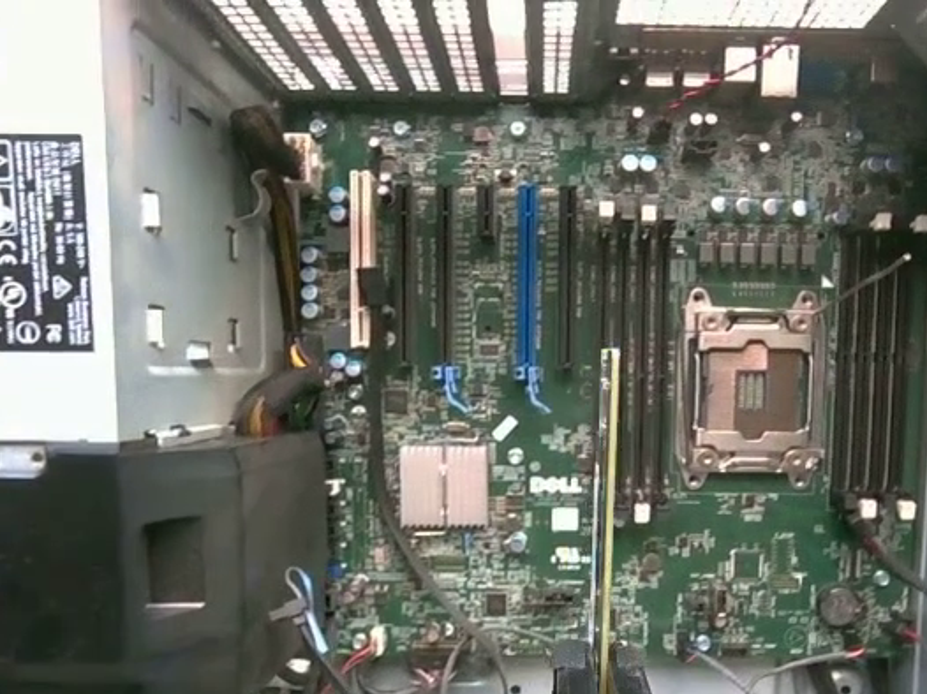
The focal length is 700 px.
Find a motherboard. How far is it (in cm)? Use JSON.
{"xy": [691, 236], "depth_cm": 35.5}
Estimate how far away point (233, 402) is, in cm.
29.6
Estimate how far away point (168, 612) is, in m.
0.227
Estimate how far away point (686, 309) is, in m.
0.356
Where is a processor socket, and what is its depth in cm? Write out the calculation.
Position in the image: (751, 391)
Opposite edges: (749, 472), (752, 308)
Size in the image = sqrt((752 - 749)**2 + (472 - 308)**2) = 164 px
Real size ~ 8.4 cm
Depth = focal length * real size / size in the image = 700 * 8.4 / 164 = 35.9 cm
